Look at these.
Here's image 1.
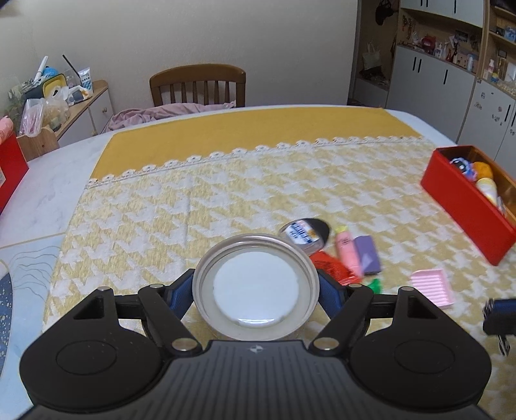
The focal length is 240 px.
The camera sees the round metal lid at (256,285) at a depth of 0.136 metres.
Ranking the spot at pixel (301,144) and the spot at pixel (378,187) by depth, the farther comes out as the spot at pixel (301,144).
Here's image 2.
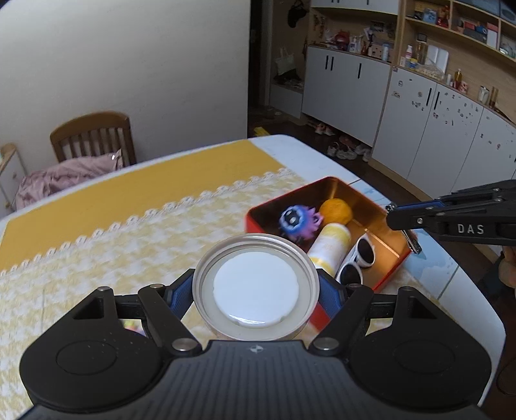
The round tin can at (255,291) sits 0.134 metres from the camera.
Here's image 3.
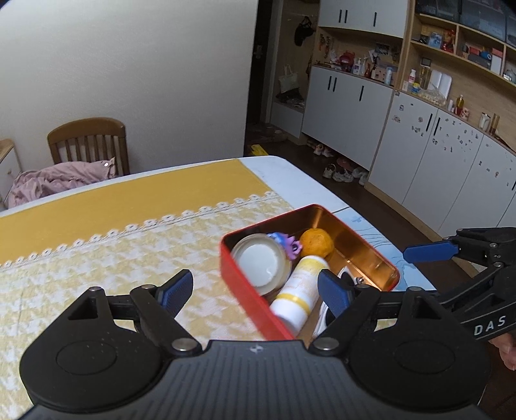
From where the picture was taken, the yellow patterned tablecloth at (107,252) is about 0.330 metres away.
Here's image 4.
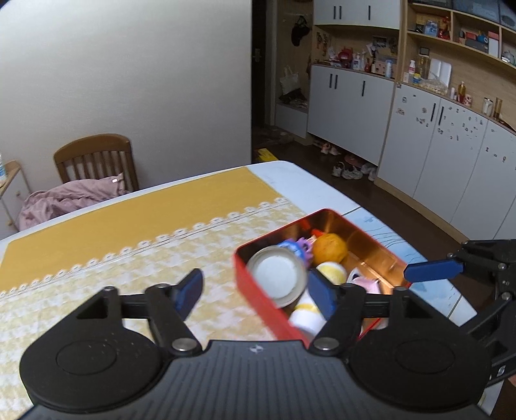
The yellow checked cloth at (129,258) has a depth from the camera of 0.362 metres.
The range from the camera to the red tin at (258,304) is 0.273 metres.
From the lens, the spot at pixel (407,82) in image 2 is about 1.388 metres away.
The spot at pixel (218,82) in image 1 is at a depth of 0.920 metres.
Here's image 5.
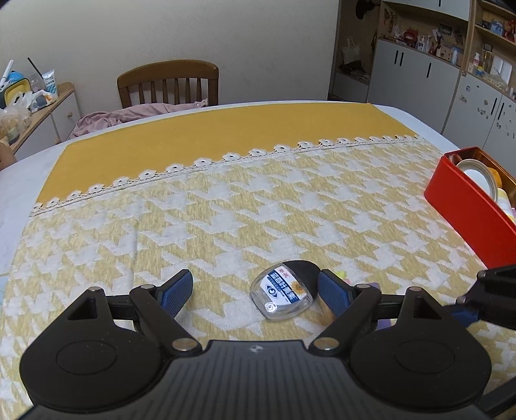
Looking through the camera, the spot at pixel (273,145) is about 0.316 metres away.
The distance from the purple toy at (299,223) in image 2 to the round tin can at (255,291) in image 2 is 0.197 metres.
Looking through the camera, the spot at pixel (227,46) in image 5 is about 0.872 metres away.
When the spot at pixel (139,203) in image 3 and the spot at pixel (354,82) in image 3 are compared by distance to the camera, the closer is the spot at pixel (139,203) in image 3.
